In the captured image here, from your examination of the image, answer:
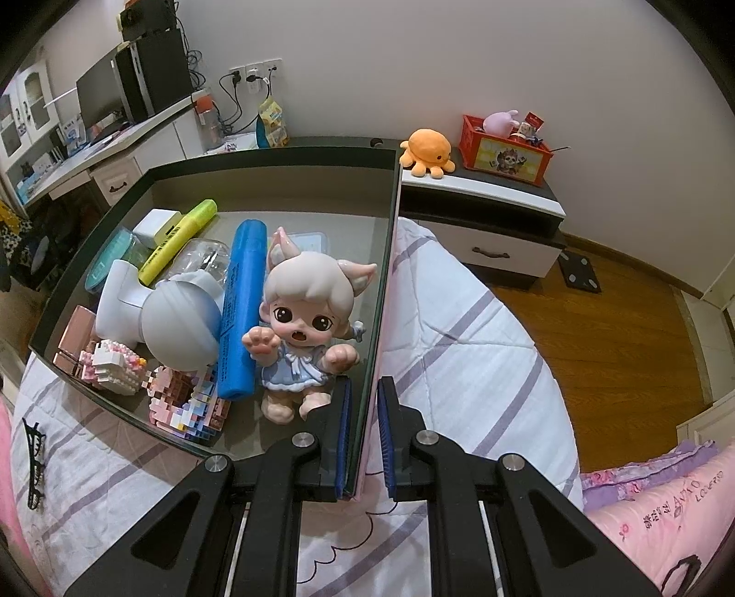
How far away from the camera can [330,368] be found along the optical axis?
11.0 cm

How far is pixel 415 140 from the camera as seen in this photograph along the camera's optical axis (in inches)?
30.80

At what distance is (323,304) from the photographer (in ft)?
0.36

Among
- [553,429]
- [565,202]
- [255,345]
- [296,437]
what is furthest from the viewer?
[565,202]

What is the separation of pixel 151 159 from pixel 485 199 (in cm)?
116.5

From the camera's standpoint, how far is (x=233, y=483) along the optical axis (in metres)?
0.06

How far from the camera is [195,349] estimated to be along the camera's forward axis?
113 millimetres

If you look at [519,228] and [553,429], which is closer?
[553,429]

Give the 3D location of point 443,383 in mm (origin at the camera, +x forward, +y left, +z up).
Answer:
(153, -47, -39)

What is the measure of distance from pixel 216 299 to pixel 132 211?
21.0cm

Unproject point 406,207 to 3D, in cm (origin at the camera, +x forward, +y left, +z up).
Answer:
(89.4, -15.2, 35.9)

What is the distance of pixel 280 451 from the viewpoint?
71 millimetres

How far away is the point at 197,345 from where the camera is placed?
0.371 ft

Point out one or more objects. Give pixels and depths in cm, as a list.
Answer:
- blue marker (241, 312): 11.8 cm
- bedspread (459, 331): 17.0 cm
- cat-eared doll (308, 312): 10.9 cm
- red crate (505, 149): 77.4 cm
- yellow highlighter (179, 241): 20.7 cm
- orange plush octopus (426, 149): 77.6 cm

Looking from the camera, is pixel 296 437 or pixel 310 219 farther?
pixel 310 219

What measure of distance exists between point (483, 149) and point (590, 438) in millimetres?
1110

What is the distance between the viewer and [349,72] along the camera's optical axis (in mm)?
780
